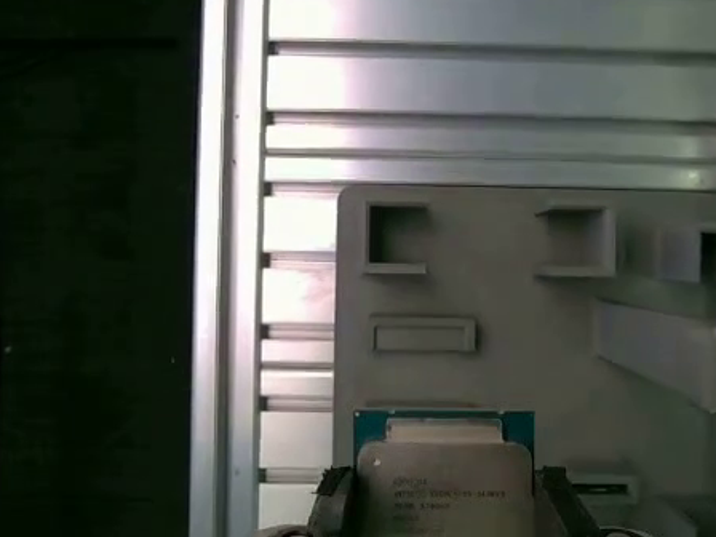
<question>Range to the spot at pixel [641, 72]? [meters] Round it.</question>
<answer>Roughly 0.34 m</answer>
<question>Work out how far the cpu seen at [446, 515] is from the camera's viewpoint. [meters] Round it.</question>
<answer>Roughly 0.15 m</answer>
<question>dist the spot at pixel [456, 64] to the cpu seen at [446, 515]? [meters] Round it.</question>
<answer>Roughly 0.26 m</answer>
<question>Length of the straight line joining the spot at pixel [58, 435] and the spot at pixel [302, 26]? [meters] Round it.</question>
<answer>Roughly 1.10 m</answer>
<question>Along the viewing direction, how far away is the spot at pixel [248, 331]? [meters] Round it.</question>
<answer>Roughly 0.36 m</answer>
